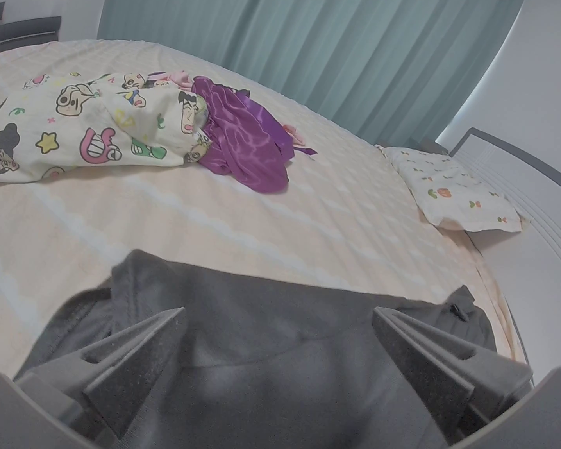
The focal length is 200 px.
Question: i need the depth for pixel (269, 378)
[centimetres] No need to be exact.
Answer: 12 centimetres

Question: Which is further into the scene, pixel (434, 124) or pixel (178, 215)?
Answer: pixel (434, 124)

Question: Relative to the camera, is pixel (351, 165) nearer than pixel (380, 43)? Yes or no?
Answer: yes

